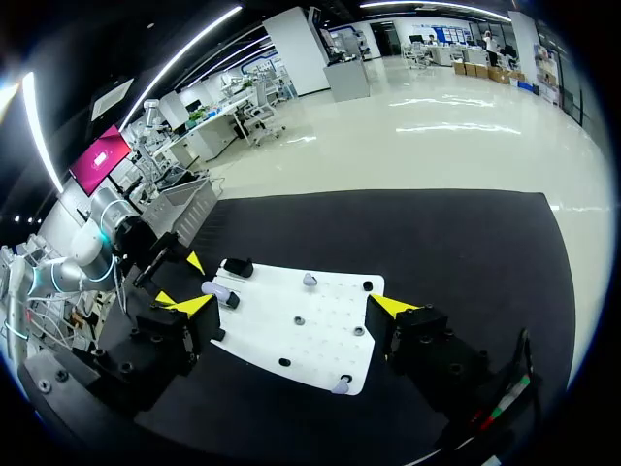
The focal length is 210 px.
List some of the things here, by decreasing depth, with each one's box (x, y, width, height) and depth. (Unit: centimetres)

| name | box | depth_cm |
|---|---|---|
| white desk | [151, 96, 99, 71] | 347.3 |
| white office chair | [244, 82, 42, 65] | 284.7 |
| gray plastic crate | [142, 180, 75, 67] | 46.1 |
| black plastic part | [223, 258, 30, 20] | 32.3 |
| black plastic part | [226, 291, 14, 18] | 28.8 |
| white perforated board | [212, 261, 172, 134] | 25.1 |

